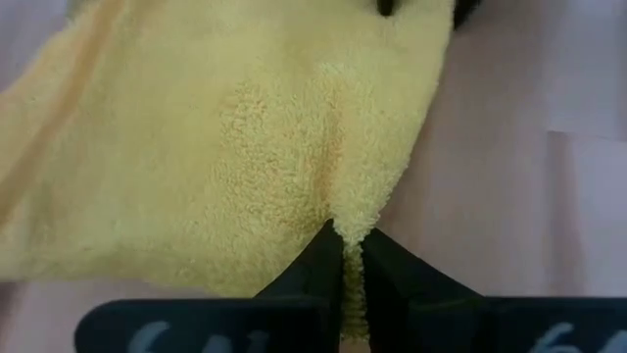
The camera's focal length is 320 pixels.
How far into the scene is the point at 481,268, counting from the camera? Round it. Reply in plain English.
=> That's 0.10 metres.
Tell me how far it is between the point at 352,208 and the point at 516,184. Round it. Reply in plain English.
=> About 0.06 metres.
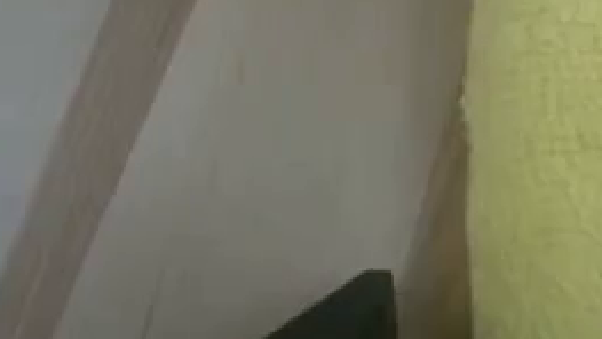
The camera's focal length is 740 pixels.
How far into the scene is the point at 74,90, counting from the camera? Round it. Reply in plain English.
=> That's 0.12 metres.
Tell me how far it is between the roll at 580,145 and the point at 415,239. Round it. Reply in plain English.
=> About 0.03 metres.
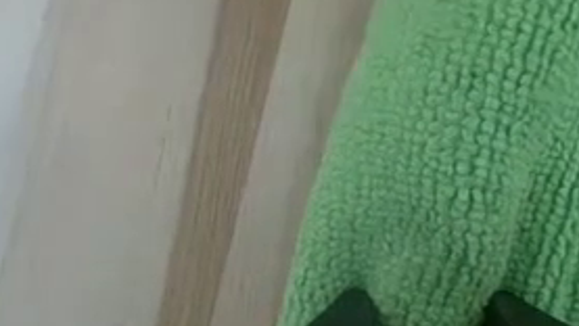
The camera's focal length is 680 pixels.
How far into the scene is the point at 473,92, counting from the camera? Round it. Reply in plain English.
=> That's 0.11 metres.
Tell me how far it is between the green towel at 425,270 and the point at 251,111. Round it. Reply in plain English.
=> About 0.05 metres.
